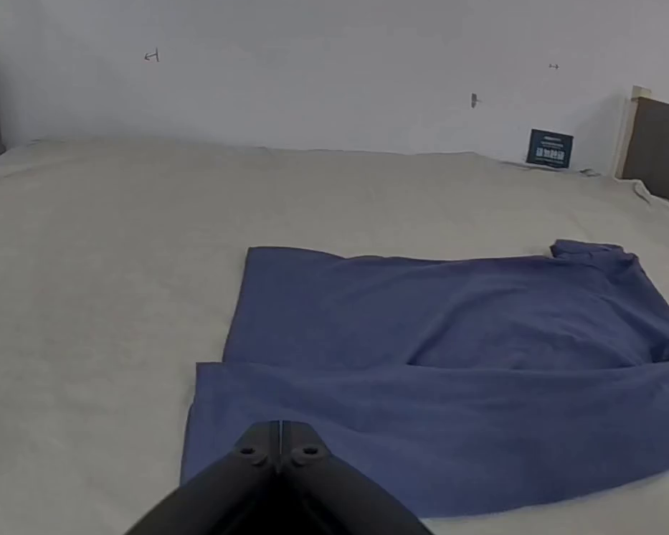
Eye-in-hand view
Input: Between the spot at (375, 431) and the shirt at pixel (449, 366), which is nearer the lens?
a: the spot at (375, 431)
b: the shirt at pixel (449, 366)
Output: a
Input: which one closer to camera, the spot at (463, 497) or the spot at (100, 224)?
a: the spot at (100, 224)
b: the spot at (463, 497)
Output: b
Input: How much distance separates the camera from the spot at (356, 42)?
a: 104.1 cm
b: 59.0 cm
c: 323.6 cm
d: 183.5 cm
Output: a
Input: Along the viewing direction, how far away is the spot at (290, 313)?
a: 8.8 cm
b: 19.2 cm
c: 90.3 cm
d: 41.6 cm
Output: d
